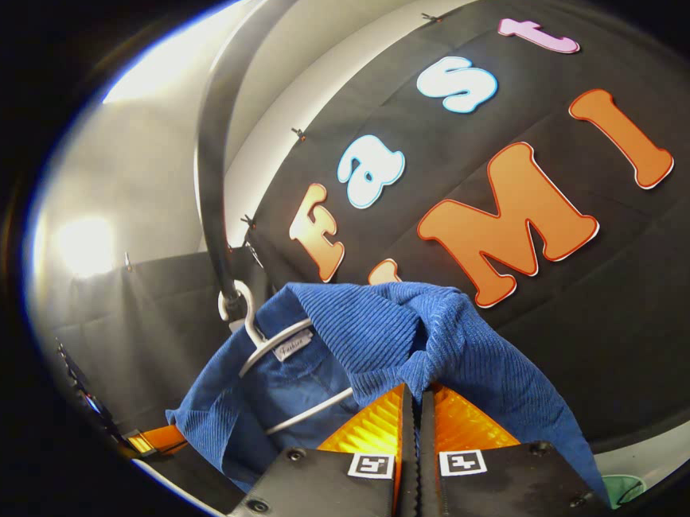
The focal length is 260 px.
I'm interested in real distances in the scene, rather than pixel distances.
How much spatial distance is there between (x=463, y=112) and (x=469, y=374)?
0.67 metres

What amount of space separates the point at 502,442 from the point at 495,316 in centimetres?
57.1

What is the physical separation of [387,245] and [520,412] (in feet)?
2.00

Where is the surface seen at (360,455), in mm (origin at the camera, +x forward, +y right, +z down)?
(62, -1, 74)

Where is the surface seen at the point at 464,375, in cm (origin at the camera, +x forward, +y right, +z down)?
(11.8, 6.4, 7.6)

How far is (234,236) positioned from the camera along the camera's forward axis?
1.26m

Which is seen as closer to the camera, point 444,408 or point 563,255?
point 444,408

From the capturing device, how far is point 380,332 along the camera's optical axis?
0.521ft

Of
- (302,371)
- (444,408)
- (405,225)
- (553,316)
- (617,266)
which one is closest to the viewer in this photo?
(444,408)

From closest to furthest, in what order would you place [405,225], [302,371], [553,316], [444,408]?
1. [444,408]
2. [302,371]
3. [553,316]
4. [405,225]

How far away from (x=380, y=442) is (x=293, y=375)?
0.16 metres

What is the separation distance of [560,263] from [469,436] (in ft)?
1.80

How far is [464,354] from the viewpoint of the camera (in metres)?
0.12

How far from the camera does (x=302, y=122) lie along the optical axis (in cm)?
92.5

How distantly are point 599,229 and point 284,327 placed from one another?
2.030ft

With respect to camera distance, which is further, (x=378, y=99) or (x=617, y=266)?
(x=378, y=99)

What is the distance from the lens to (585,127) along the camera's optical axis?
0.31 m

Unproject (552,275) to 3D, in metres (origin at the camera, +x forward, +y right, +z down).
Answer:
(0.429, 0.454, 0.038)

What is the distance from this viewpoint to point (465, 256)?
55.8 cm

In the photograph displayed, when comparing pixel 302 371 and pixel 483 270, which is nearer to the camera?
pixel 302 371

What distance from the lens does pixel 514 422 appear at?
0.330 ft

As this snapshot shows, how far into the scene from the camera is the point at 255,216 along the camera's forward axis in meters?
1.09

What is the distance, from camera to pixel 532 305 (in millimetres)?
470
